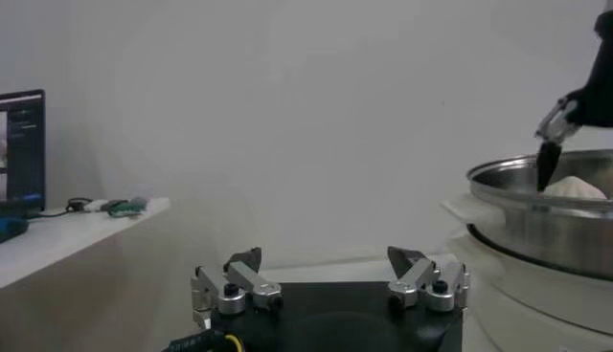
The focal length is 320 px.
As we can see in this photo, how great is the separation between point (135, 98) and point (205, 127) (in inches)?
6.65

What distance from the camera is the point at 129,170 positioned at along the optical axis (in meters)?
0.722

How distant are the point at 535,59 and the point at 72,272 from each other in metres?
1.155

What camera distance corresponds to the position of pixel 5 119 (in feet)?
2.057

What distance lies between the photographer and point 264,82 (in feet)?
2.177

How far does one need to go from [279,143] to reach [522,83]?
1.667 ft

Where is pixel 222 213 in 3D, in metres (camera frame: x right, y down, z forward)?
(-0.200, 0.080, 0.726)

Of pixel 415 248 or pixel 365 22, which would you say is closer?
pixel 365 22

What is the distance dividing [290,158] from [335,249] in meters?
0.231

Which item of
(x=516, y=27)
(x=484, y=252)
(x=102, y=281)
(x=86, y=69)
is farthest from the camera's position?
(x=102, y=281)

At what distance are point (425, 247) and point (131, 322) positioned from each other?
0.752m

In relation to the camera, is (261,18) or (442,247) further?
(442,247)

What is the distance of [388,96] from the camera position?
64.9 cm

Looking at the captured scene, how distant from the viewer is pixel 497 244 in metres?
0.363

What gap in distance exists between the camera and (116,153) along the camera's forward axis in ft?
2.351

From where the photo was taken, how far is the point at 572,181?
41.8cm

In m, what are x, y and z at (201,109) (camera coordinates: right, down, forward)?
(-0.235, -0.151, 0.684)

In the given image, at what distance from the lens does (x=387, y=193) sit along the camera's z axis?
0.687 meters

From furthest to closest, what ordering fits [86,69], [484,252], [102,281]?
[102,281] → [86,69] → [484,252]

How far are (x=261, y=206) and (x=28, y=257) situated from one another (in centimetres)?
42.0

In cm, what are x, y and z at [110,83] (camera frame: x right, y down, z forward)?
(-43.9, -21.0, 68.8)

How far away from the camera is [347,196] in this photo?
0.695 metres

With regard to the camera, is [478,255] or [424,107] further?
[424,107]
